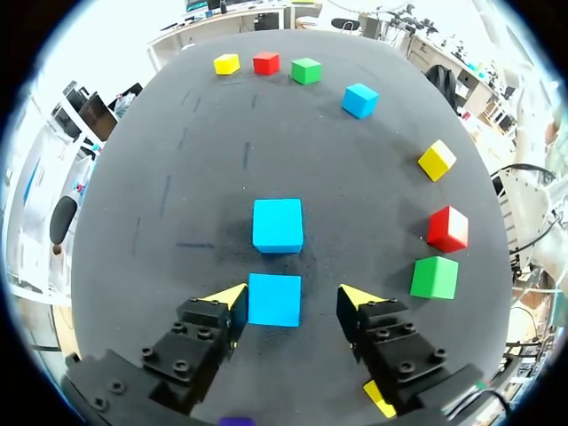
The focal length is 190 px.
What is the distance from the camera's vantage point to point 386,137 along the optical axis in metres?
0.181

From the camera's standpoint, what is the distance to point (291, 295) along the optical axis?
9.9cm

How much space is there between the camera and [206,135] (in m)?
0.179

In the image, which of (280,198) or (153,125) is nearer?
(280,198)

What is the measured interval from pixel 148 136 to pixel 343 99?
264 millimetres

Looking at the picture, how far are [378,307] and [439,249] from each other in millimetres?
122

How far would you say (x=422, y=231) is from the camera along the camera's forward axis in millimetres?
143

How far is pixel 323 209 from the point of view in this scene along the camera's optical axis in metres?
0.149

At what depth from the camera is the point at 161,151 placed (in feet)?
0.570

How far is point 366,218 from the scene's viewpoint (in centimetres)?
14.7

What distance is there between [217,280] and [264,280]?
0.165ft

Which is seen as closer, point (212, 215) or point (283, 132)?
point (212, 215)

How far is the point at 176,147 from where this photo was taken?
17.4cm

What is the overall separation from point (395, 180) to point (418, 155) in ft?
0.199

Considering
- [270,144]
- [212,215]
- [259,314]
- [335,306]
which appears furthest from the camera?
[270,144]

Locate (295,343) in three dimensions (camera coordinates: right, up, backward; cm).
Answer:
(0.2, -9.2, -11.4)

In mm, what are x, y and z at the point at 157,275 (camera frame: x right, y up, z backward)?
(-119, -52, -127)

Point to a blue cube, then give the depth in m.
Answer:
(273, 301), 0.098 m
